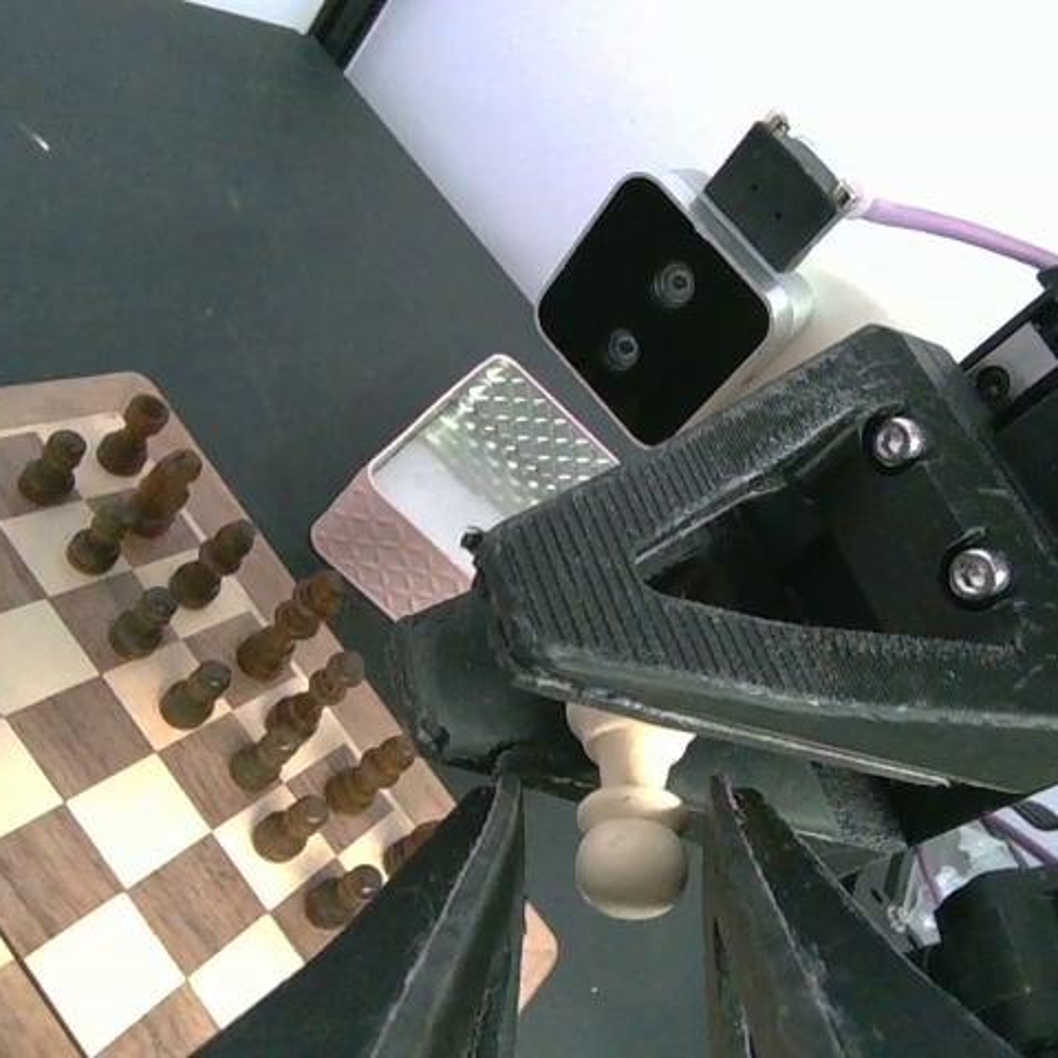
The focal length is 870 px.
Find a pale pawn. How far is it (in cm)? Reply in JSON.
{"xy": [631, 865], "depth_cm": 8.3}
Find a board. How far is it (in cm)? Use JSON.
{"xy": [95, 909], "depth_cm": 23.4}
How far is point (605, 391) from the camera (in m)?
0.180
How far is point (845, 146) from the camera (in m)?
0.601
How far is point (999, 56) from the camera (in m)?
0.549
